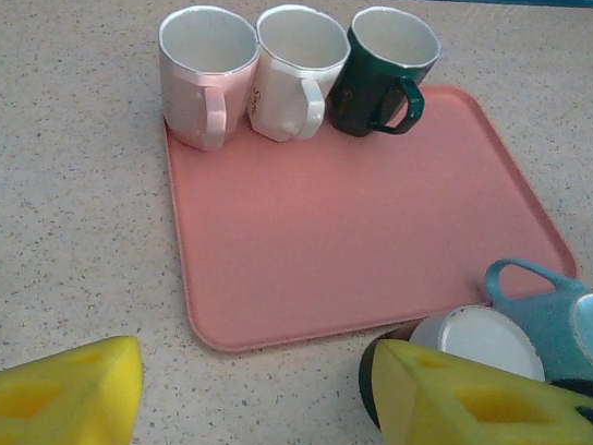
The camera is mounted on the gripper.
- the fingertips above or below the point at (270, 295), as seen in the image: Below.
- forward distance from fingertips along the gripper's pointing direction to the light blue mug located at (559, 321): 14.7 cm.
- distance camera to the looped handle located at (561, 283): 30.2 cm.
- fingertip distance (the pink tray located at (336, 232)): 31.3 cm.
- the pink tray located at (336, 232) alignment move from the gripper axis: Right by 7.3 cm, down by 13.0 cm.
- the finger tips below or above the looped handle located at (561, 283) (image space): Below.
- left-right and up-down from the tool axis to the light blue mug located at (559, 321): Right by 19.9 cm, down by 12.0 cm.
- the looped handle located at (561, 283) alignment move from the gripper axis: Right by 21.9 cm, down by 11.4 cm.
